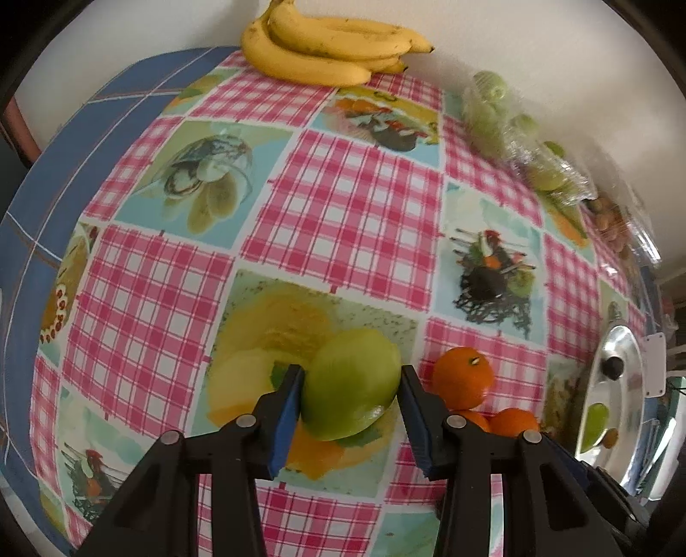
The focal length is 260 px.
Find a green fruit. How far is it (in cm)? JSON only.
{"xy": [353, 374], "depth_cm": 9.7}
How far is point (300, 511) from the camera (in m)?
0.114
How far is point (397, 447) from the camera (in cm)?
13.5
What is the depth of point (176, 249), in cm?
13.9
